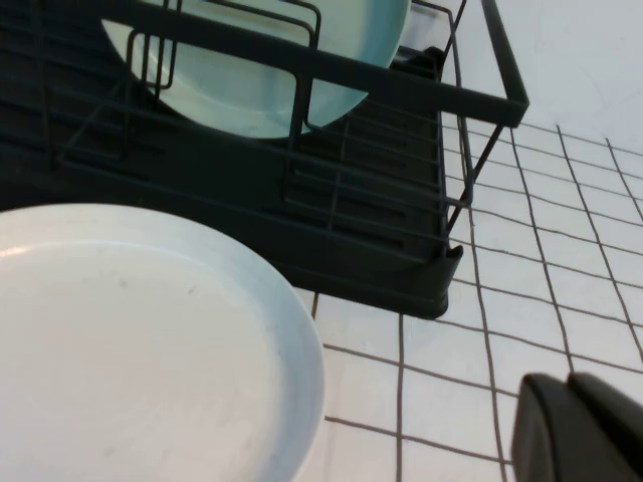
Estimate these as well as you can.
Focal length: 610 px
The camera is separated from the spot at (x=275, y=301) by 304 mm.
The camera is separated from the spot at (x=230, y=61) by 402 mm.
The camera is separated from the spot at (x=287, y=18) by 390 mm.
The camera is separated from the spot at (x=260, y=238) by 334 mm.
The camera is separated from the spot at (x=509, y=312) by 367 mm.
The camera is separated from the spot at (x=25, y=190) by 323 mm.
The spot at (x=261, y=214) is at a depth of 333 mm.
